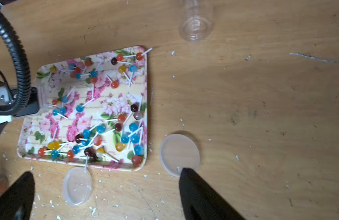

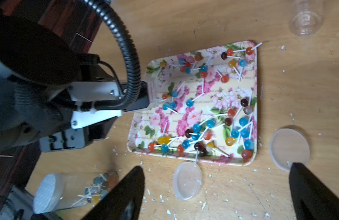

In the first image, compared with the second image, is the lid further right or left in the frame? left
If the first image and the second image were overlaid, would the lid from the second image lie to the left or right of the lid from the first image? right
